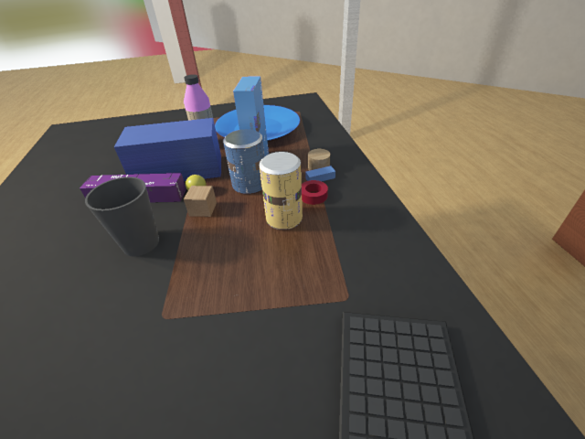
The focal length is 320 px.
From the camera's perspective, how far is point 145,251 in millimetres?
540

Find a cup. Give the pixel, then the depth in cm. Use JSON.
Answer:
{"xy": [128, 218], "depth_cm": 48.0}

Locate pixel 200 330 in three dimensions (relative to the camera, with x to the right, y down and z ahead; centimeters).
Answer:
(-12.2, 14.8, 42.9)

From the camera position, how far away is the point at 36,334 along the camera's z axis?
0.436 metres

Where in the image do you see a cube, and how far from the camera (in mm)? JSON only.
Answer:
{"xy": [200, 200], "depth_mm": 583}

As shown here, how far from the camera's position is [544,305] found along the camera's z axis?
1.242 m

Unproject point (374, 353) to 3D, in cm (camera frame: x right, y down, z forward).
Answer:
(9.6, 15.7, 37.8)

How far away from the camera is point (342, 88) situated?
6.855ft

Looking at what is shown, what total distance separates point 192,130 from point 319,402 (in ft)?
1.811

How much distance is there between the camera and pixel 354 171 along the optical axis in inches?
27.73

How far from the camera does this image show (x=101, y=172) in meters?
0.749

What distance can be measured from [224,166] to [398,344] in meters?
0.528

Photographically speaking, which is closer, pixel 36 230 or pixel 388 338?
pixel 388 338

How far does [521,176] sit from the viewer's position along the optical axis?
1885mm

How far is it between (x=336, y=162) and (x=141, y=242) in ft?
1.443

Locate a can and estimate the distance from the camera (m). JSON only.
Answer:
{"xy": [281, 189], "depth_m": 0.510}

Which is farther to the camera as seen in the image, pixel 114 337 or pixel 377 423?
pixel 114 337

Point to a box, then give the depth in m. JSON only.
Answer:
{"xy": [171, 149], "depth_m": 0.652}

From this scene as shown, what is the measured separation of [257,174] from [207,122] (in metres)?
0.181

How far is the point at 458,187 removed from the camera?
6.010 ft

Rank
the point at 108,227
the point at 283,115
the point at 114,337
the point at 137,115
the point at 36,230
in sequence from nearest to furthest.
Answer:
the point at 114,337 < the point at 108,227 < the point at 36,230 < the point at 283,115 < the point at 137,115
